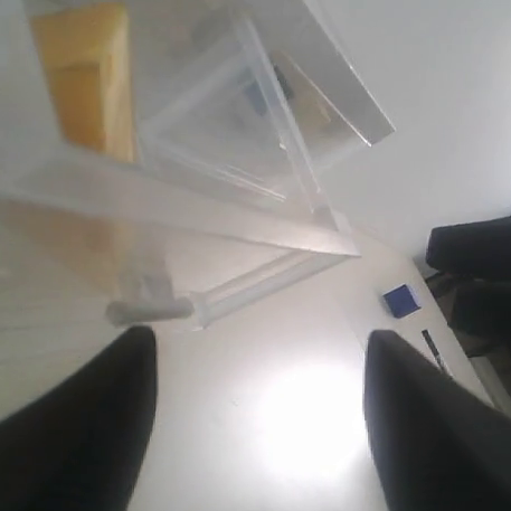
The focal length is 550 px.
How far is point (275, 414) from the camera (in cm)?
54.6
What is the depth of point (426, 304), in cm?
188.9
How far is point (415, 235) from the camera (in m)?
1.866
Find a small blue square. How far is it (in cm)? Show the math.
Position in the image: (400, 300)
Edge pixels: (394, 288), (407, 314)
Size in pixels = √((407 − 394)² + (314 − 288)²) = 29 px
True size ≈ 7.0 cm
Depth = focal length × true size ÷ size in pixels = 550 × 7.0 ÷ 29 = 132.8 cm
